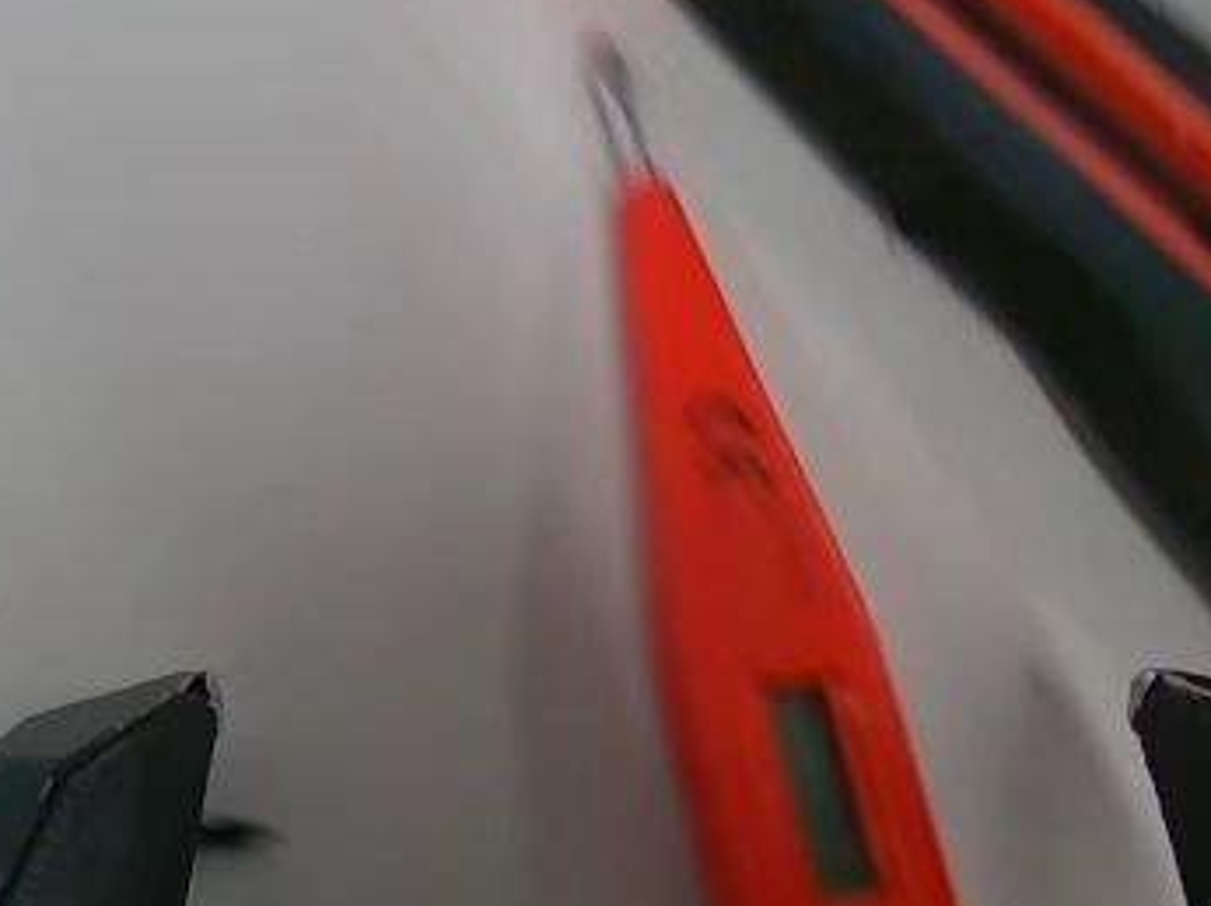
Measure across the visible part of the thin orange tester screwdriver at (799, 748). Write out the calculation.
True size ≈ 1.6 cm
Endpoints: (682, 778), (902, 723)
Apparent size = √((902 − 682)² + (778 − 723)²) = 227 px
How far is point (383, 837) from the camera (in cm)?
10.1
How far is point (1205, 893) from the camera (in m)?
0.093
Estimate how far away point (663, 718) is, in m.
0.107
